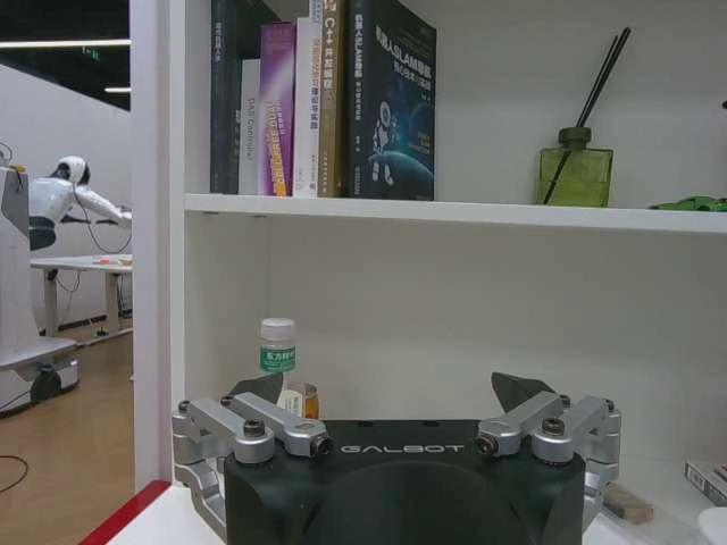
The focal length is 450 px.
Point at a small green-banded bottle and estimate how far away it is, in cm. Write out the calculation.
Pixel: (582, 184)
Edges: (540, 164), (611, 169)
Apparent span = √((611 − 540)² + (169 − 164)²) = 71 px
Real span ≈ 8.9 cm
Depth = focal length × real span ÷ apparent span = 450 × 8.9 ÷ 71 = 56.4 cm
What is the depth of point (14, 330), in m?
2.369
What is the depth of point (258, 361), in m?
0.707
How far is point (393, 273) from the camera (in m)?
0.689
